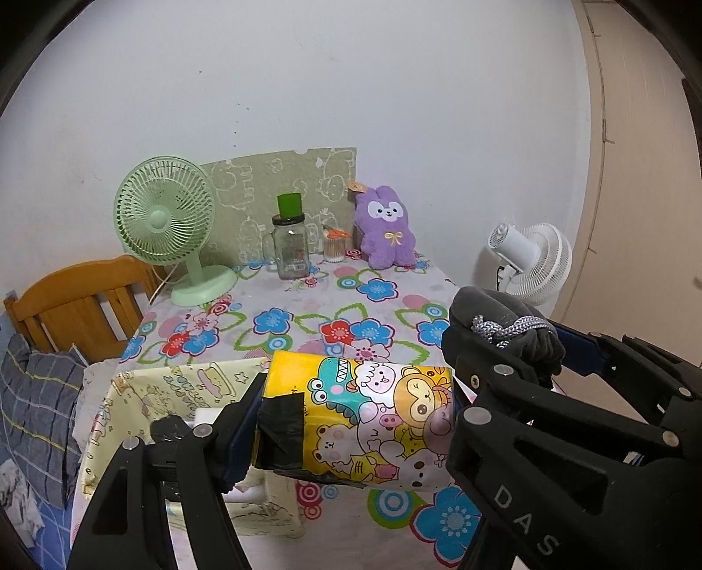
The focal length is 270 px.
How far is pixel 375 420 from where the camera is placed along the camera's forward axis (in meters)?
0.09

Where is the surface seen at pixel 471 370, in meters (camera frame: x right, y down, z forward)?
(0.044, 0.024, 0.092)

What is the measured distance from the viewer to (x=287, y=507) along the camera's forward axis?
0.15 m

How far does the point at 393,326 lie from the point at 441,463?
1.213 ft

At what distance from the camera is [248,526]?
14.2 cm

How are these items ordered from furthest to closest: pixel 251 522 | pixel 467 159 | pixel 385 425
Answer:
1. pixel 467 159
2. pixel 251 522
3. pixel 385 425

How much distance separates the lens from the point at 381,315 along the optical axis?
1.559 feet

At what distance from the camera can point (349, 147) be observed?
59.9 centimetres

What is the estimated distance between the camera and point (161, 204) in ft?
1.16

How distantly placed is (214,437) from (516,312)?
0.13m

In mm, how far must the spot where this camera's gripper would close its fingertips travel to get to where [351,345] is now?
284

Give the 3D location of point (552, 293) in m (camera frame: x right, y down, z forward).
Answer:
(0.582, -0.039, 0.635)

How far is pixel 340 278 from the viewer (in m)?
0.60

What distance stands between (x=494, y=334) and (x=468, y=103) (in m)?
0.82

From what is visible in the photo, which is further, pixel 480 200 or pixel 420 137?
pixel 480 200

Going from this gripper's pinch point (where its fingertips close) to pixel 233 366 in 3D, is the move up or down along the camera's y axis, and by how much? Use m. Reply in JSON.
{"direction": "down", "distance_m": 0.024}

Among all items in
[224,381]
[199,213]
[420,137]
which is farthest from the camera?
[420,137]

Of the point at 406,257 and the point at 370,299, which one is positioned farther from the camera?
the point at 406,257

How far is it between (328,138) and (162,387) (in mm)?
628

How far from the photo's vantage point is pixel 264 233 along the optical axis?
66.4 cm

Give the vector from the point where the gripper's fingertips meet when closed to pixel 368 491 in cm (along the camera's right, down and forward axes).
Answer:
(1.5, 15.0, 9.3)

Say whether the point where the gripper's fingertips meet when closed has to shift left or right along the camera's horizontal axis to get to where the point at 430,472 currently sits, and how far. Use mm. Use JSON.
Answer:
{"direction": "right", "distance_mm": 28}

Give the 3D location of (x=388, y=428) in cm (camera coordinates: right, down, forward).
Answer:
(1.2, 4.3, 8.9)

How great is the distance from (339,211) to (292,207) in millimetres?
193

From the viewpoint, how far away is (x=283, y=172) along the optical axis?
59.4cm

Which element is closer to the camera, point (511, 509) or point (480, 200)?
point (511, 509)
